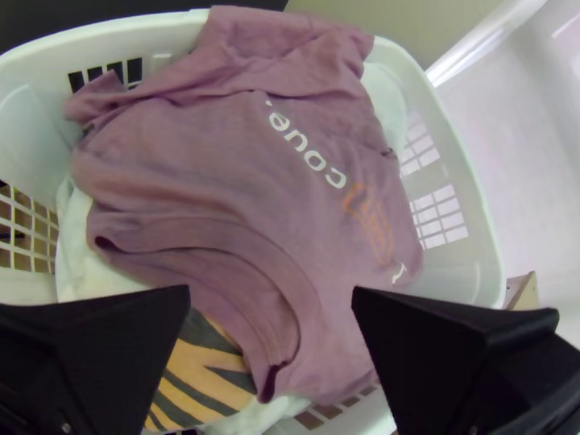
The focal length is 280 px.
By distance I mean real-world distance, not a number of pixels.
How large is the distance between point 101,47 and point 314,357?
0.30m

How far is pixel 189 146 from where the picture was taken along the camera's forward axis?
0.18m

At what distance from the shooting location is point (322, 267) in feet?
0.57

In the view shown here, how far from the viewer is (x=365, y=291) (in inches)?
3.92

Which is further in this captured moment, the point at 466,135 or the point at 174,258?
the point at 466,135

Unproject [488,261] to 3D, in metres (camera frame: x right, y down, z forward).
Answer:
(0.278, 0.059, 0.312)

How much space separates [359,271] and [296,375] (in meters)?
0.09

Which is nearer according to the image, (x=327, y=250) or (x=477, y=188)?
(x=327, y=250)

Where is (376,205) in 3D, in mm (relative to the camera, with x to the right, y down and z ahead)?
(80, -12, 247)

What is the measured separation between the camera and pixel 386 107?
0.33 meters

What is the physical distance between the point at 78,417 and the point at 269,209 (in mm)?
145

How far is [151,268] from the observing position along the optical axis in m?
0.14

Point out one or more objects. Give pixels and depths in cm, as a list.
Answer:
- mauve printed T-shirt [225, 178]: 17.0 cm

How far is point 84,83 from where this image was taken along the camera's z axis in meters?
0.19

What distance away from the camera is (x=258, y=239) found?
153 mm

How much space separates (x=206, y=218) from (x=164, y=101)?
0.12 metres

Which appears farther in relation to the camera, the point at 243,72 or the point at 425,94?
the point at 425,94

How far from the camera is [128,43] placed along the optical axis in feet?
0.59
